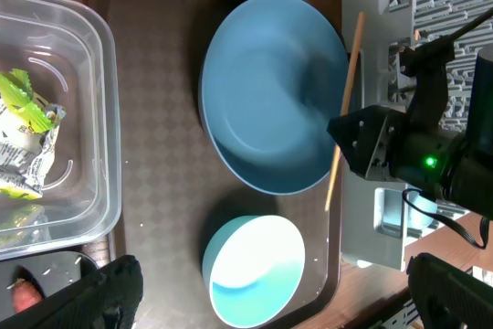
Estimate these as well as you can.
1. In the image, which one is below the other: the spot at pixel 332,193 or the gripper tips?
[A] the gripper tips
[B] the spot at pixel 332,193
[A] the gripper tips
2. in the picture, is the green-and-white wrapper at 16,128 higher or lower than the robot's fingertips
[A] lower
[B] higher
[B] higher
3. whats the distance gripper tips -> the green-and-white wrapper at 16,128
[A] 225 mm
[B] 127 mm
[A] 225 mm
